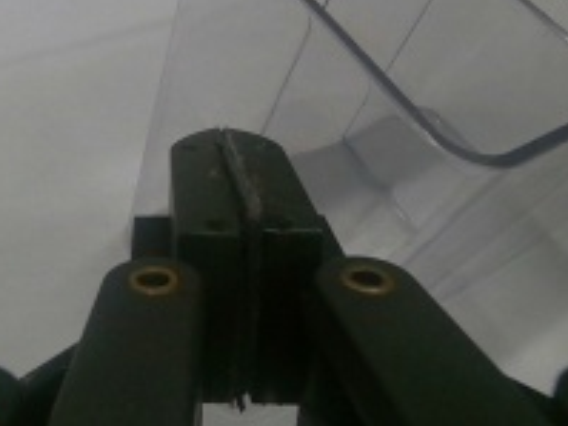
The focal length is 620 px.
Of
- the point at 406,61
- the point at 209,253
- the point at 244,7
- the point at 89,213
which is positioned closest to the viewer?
the point at 209,253

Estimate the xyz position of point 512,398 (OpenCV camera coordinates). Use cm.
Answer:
(2.0, 1.6, 6.1)

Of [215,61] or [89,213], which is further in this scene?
[89,213]

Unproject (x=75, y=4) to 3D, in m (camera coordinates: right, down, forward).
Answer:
(-0.076, -0.077, 0.214)

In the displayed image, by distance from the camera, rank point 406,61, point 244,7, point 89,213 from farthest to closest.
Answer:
point 406,61 → point 89,213 → point 244,7

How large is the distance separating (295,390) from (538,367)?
0.13m

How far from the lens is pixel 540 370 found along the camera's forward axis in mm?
192

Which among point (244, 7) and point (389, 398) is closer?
point (389, 398)

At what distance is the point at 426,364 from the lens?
0.210 ft

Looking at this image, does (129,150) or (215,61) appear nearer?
(215,61)

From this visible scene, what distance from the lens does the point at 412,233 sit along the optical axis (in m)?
0.10

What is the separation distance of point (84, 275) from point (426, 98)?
132 millimetres

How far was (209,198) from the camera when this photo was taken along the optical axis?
0.297 ft

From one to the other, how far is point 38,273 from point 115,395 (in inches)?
4.36

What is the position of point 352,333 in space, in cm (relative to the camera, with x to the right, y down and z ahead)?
(0.7, 1.2, 6.8)

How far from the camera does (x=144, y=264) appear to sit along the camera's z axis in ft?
0.25

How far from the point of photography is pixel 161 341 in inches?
2.47

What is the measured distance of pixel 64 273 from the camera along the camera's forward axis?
0.516 ft

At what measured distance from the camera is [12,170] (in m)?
0.17

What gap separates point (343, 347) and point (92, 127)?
0.462ft

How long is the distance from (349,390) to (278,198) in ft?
0.10

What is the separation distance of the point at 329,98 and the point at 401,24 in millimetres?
117

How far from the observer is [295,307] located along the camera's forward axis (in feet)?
0.28
